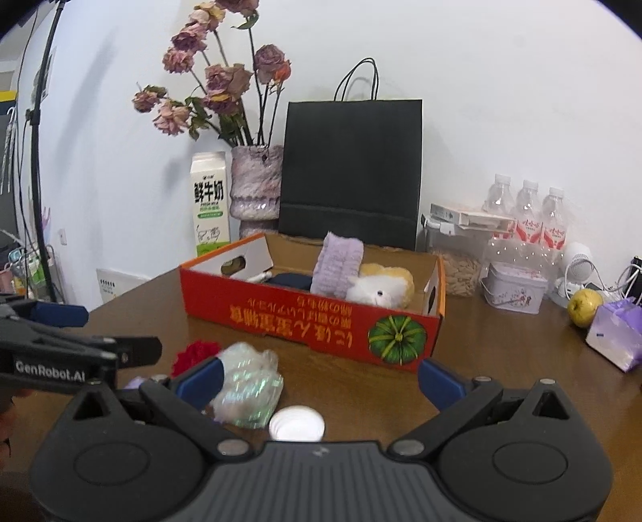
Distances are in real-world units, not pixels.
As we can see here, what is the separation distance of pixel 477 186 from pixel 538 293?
24.2cm

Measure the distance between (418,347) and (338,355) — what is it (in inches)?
3.45

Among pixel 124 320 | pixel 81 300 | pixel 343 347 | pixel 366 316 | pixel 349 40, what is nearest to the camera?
pixel 366 316

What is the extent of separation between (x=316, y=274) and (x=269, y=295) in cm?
11.0

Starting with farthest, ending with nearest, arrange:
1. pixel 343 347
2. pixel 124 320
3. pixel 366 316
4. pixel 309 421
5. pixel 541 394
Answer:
pixel 124 320, pixel 343 347, pixel 366 316, pixel 309 421, pixel 541 394

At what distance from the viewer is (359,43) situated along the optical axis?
0.470 m

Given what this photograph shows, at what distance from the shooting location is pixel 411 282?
1.317 ft

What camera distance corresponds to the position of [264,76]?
39.9 cm

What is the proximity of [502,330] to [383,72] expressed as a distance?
1.755 feet

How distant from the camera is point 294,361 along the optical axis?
1.023ft

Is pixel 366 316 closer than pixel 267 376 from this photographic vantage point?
No

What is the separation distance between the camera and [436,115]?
1.599ft

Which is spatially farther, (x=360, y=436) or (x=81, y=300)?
(x=81, y=300)

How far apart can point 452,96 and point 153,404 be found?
25.44 inches

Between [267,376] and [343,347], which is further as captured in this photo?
[343,347]

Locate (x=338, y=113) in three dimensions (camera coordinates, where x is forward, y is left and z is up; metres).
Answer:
(0.458, -0.027, 0.309)

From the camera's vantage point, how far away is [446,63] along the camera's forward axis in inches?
17.03

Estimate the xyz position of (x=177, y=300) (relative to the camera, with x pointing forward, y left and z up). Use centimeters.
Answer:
(43.9, 23.2, -1.7)

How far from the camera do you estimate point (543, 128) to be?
0.410m

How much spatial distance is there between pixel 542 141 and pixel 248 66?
0.680 metres

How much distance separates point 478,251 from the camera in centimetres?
45.3

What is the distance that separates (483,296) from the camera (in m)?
0.487

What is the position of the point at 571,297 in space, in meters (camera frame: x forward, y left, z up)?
(0.389, -0.439, -0.014)
